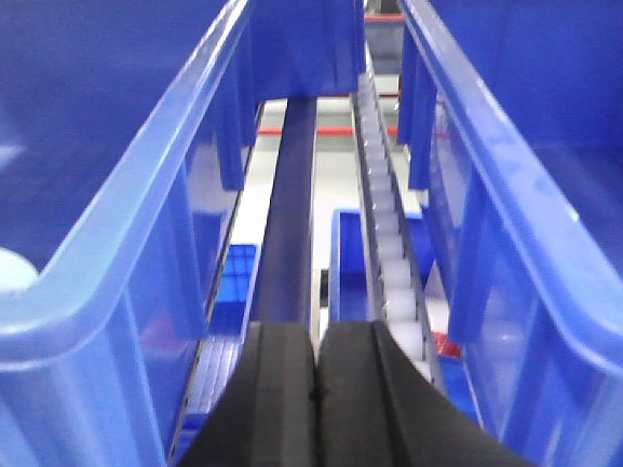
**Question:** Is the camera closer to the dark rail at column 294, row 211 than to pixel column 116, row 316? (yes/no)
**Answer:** No.

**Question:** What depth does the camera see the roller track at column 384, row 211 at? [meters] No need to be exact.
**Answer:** The roller track at column 384, row 211 sits about 0.52 m away.

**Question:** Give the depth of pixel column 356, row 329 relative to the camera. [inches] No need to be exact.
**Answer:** About 4 in from the camera.

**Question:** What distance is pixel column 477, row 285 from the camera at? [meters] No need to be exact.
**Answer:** Somewhere near 0.31 m.

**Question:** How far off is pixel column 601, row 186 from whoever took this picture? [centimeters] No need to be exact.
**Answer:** Maybe 54 cm.

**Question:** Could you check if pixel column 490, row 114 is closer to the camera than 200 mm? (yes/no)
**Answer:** No.

